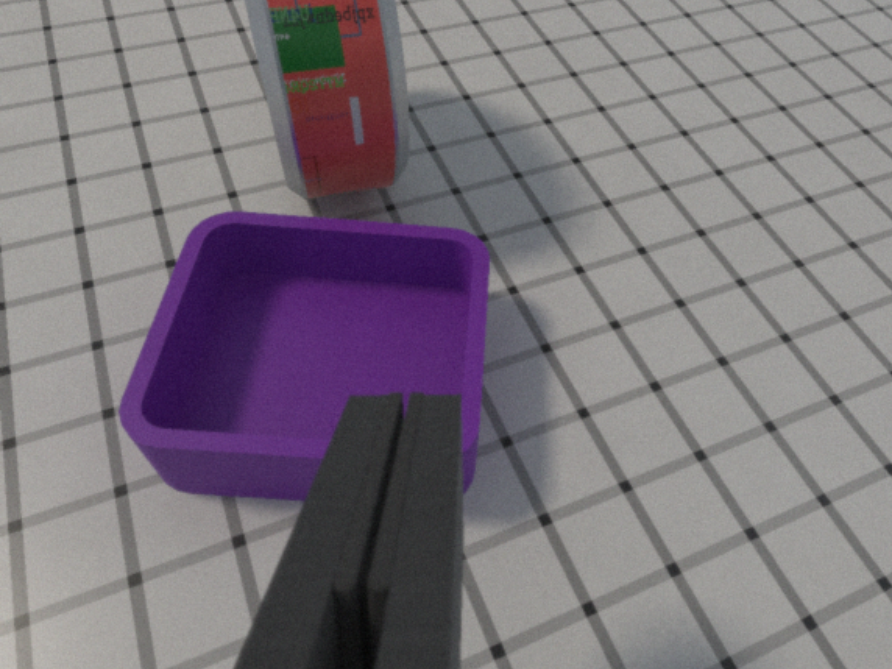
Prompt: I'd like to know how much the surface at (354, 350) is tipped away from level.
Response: 0 deg

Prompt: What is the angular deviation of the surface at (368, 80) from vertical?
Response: 18 deg

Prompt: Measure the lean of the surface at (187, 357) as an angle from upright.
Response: 0 deg

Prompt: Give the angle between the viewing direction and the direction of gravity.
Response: 36 deg

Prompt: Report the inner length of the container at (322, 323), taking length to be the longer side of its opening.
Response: 0.070 meters

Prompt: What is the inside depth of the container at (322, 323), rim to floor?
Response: 0.020 meters

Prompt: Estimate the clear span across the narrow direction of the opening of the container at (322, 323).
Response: 0.062 meters

